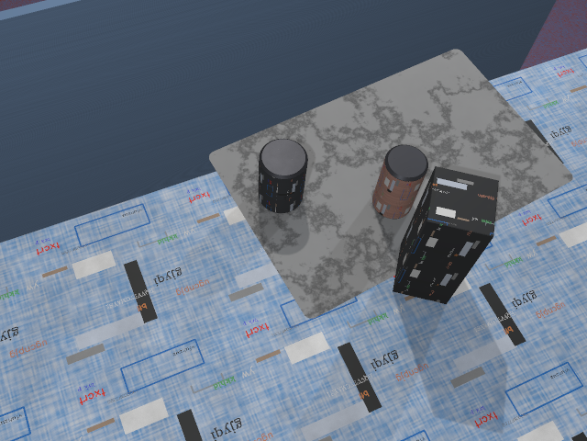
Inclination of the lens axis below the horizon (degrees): 61
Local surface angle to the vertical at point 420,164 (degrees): 89
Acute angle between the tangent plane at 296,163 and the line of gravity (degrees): 90
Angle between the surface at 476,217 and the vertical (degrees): 90
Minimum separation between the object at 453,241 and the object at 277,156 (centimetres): 17.4
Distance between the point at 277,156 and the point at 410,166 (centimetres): 19.9
